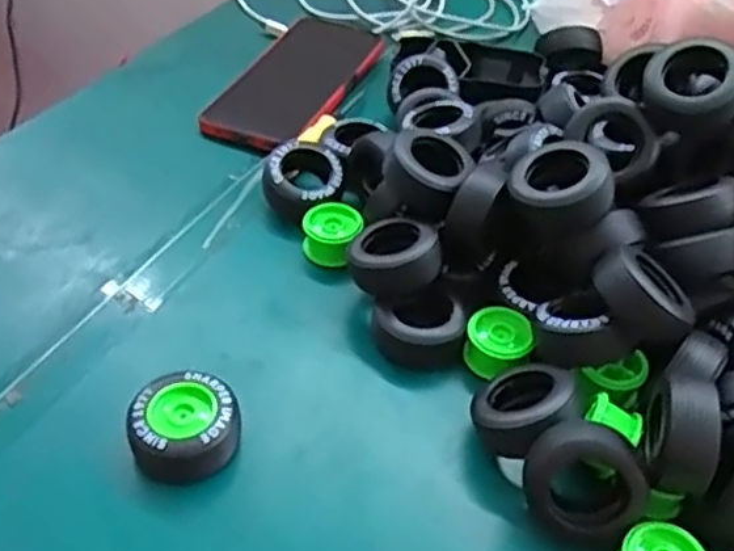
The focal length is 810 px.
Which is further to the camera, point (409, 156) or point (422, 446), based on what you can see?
point (409, 156)

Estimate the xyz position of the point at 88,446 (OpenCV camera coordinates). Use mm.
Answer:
(-128, 79, 372)

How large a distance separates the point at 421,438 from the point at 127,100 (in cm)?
33.1

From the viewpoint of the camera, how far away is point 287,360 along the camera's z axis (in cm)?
41.5

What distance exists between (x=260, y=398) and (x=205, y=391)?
0.101 ft

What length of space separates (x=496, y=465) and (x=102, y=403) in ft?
0.623

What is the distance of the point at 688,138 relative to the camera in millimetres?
448

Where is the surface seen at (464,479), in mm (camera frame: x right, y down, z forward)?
(44, 92, 369)

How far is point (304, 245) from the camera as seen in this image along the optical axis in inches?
18.71

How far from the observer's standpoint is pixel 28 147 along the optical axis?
1.726 ft

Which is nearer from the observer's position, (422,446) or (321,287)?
(422,446)

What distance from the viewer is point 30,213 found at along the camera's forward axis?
0.484 metres

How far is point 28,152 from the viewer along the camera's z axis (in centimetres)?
52.2

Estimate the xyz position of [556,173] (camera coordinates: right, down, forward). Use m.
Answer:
(0.097, -0.052, 0.415)

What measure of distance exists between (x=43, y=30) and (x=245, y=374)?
1.056 meters

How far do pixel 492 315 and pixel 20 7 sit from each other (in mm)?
1054

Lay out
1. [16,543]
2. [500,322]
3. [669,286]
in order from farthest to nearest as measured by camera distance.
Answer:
[500,322], [669,286], [16,543]

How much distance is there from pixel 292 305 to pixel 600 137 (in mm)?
202

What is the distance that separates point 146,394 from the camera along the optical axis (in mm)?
367

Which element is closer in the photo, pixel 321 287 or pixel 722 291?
pixel 722 291

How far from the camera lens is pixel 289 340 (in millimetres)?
427

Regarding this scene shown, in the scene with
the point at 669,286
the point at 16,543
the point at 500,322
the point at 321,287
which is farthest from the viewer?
the point at 321,287

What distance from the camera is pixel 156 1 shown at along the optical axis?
1351 millimetres
